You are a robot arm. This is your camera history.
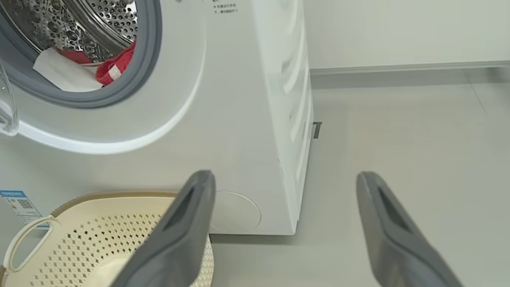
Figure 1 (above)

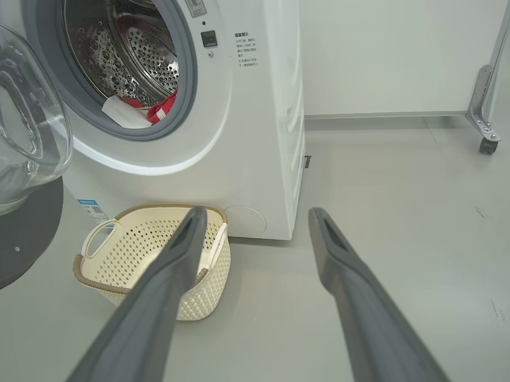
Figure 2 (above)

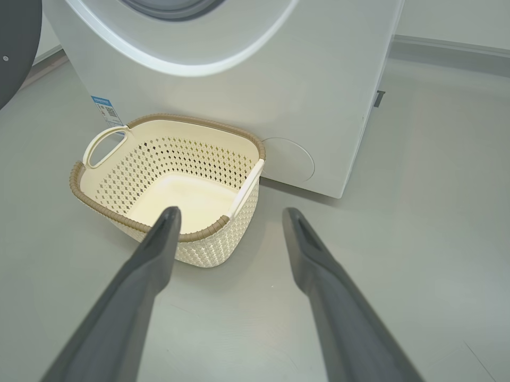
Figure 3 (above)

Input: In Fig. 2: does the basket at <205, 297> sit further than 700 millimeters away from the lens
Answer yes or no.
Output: No
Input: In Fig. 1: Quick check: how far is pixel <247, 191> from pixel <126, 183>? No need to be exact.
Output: 207 millimeters
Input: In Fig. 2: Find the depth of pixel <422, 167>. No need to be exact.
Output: 787 millimeters
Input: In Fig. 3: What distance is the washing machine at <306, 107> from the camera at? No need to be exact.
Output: 381 millimeters
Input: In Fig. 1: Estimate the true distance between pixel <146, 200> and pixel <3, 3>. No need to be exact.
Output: 404 millimeters
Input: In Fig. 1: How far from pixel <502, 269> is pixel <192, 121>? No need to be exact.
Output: 516 millimeters
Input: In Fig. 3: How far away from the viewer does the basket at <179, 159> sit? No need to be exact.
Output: 526 millimeters
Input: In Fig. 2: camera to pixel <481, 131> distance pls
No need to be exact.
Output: 800 millimeters
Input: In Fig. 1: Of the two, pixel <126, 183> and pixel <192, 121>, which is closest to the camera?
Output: Pixel <192, 121>
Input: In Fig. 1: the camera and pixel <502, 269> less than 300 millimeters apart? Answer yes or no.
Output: No
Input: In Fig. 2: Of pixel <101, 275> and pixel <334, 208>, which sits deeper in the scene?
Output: Pixel <334, 208>
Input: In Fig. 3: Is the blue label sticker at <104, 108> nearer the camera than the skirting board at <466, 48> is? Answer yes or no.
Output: Yes
